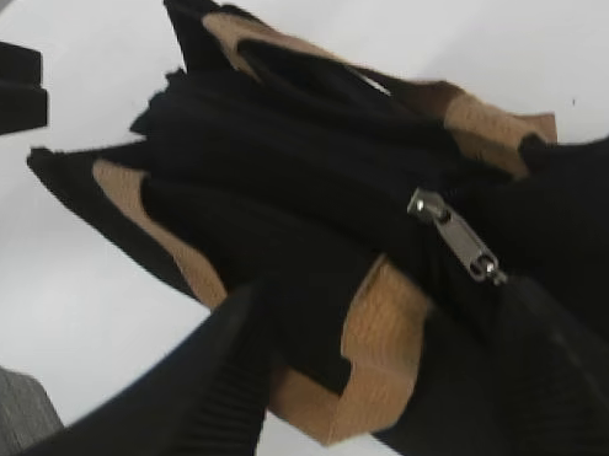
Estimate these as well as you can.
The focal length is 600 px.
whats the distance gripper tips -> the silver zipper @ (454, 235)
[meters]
0.073 m
